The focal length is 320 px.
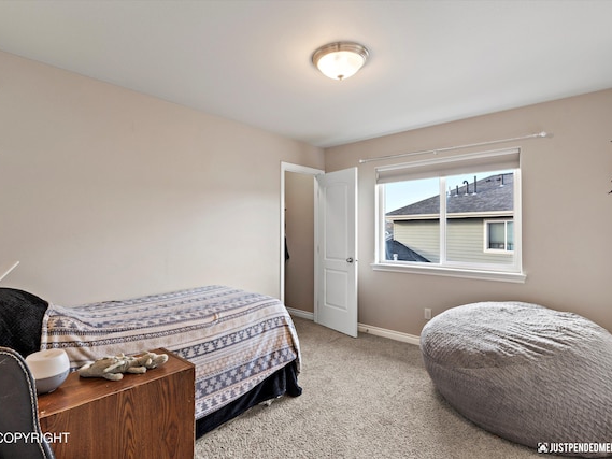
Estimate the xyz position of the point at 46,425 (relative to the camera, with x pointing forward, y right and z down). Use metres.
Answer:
(1.02, -0.86, 0.65)

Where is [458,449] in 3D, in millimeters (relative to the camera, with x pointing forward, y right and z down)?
(1909, 904, 1309)

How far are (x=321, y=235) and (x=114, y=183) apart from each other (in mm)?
2574

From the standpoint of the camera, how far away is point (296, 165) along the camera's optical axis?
4.13 meters

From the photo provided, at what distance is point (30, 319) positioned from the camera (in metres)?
1.60

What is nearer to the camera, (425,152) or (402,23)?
(402,23)

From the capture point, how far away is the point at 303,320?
455 centimetres

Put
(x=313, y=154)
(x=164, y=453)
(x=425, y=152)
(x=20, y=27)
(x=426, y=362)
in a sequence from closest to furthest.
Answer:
(x=164, y=453) → (x=20, y=27) → (x=426, y=362) → (x=425, y=152) → (x=313, y=154)

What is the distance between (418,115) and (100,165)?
2952 millimetres

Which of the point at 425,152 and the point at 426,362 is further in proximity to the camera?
the point at 425,152

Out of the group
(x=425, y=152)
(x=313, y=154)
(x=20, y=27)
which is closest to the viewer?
(x=20, y=27)

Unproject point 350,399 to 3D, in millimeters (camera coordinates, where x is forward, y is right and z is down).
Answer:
(2459, 339, 1315)

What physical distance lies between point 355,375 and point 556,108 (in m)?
2.99

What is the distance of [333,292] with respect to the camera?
414 centimetres

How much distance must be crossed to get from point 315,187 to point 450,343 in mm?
2732

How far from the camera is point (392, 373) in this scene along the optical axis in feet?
9.51

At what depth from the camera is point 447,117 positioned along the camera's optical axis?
3.35 meters

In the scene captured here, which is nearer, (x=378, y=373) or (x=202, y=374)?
(x=202, y=374)

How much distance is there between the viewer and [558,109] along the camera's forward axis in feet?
9.46

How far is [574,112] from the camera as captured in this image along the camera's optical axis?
2.82 meters

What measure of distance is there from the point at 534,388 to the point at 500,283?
1476mm

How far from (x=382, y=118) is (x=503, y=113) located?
115cm

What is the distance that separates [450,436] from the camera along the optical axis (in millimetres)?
2023
